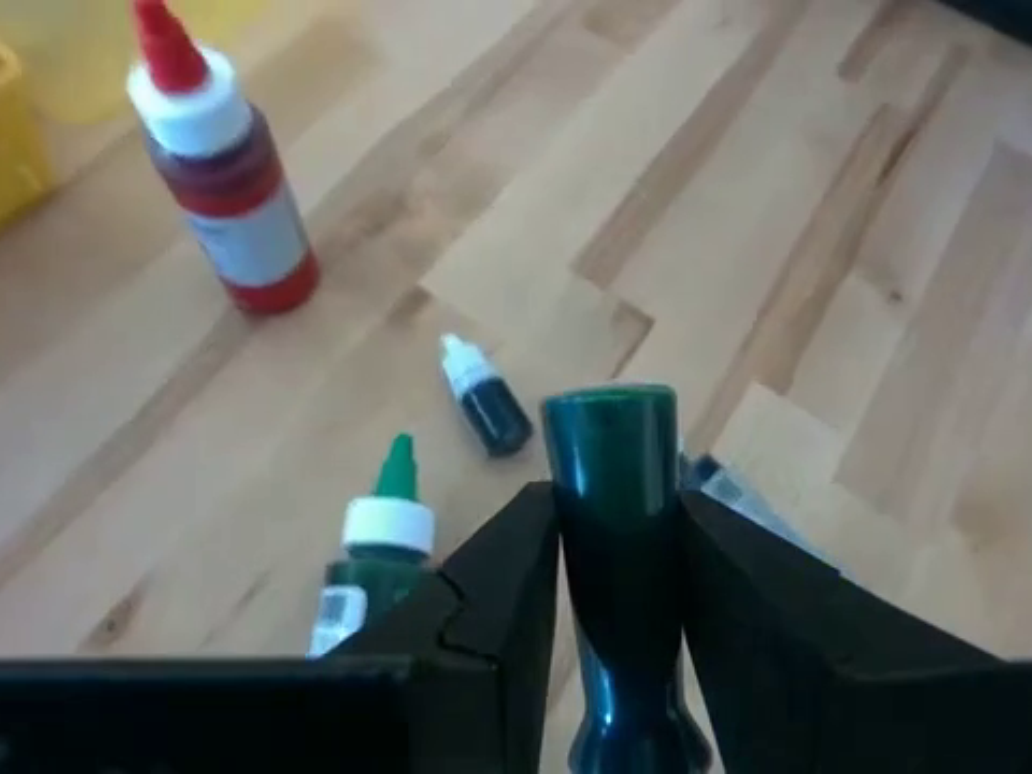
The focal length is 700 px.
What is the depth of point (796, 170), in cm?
32.2
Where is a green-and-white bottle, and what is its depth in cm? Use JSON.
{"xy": [375, 536], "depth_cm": 20.3}
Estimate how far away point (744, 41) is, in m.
0.357
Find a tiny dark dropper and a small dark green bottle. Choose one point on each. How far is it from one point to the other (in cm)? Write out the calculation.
Tiny dark dropper: at (480, 403), depth: about 24.0 cm
Small dark green bottle: at (613, 439), depth: about 9.4 cm
Difference in the image plane: about 3.3 cm
Depth difference = 24.0 - 9.4 = 14.6 cm
Total distance = sqrt(difference in the image plane^2 + depth difference^2) = sqrt(3.3^2 + 14.6^2) = 15.0 cm
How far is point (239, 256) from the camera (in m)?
0.231
